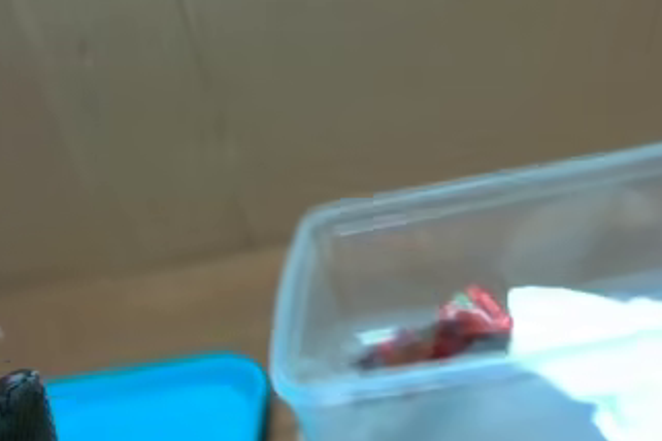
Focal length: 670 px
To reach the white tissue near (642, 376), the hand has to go right.
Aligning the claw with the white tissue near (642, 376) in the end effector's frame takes 0.12 metres to the right and 0.13 metres down.
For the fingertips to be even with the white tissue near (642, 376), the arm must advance 0.15 metres.
